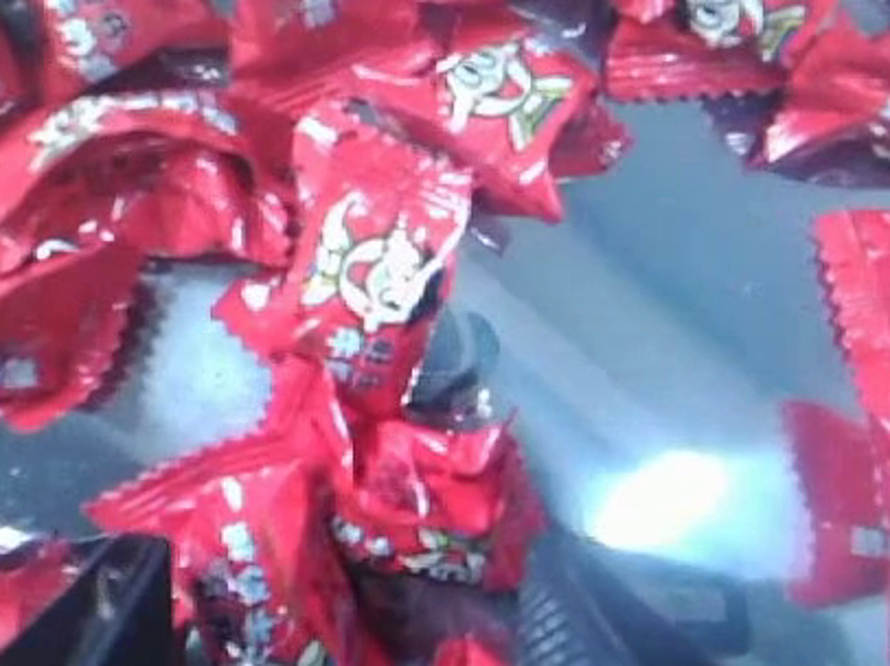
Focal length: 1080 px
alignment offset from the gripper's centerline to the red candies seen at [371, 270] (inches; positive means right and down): (0.1, -1.3)
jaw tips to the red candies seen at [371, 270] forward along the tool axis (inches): 0.8
